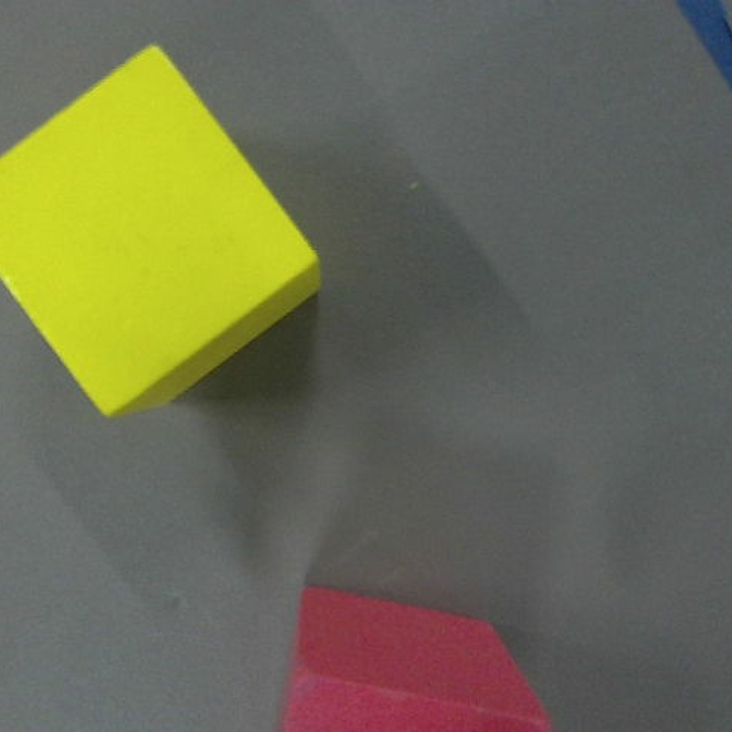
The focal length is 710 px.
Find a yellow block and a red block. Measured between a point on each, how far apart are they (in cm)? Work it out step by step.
Yellow block: pixel (127, 224), depth: about 13.1 cm
Red block: pixel (378, 667), depth: about 14.2 cm
Difference across the image: about 9.9 cm
Depth difference = 14.2 - 13.1 = 1.1 cm
Straight-line distance = sqrt(difference across the image^2 + depth difference^2) = sqrt(9.9^2 + 1.1^2) = 10.0 cm
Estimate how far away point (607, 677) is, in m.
0.194
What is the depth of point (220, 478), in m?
0.190
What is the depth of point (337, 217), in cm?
18.9
